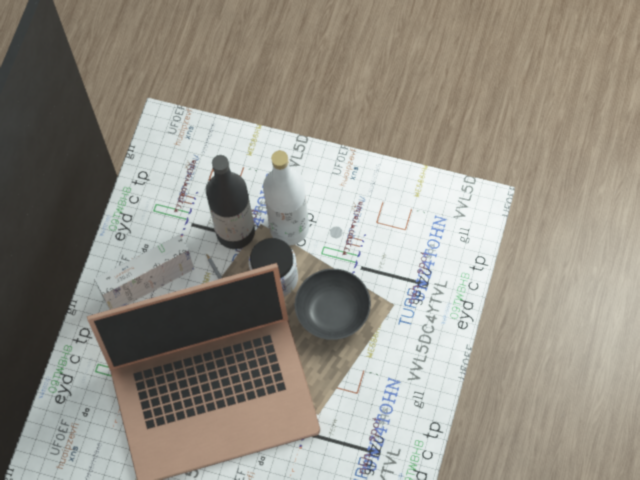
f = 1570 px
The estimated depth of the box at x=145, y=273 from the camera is 2.9 m.
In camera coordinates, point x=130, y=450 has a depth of 2.8 m.
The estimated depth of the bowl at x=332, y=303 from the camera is 2.9 m.
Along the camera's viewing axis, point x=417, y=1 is 3.9 m out.
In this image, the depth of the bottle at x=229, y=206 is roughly 2.8 m.
